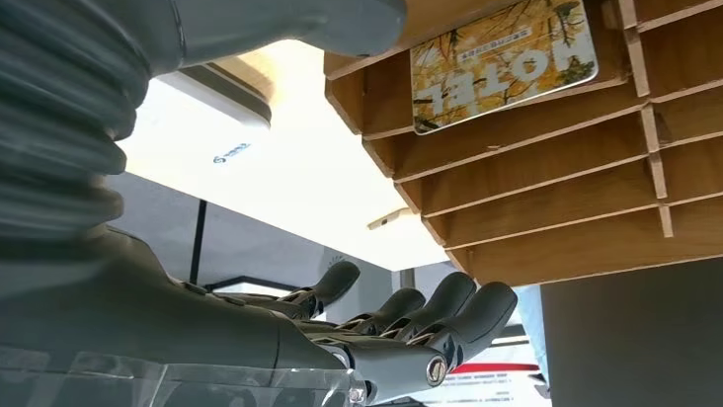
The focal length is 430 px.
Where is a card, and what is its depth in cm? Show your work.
Location: (503, 57)
Edges: (411, 88), (589, 28)
Size in the image = sqrt((589 - 411)^2 + (88 - 28)^2) = 188 px
Real size ≈ 5.4 cm
Distance = focal length * real size / size in the image = 430 * 5.4 / 188 = 12.4 cm
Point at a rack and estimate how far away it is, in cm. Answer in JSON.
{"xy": [683, 211], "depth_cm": 19.5}
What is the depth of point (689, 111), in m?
0.16
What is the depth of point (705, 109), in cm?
15.7
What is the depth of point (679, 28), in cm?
14.8
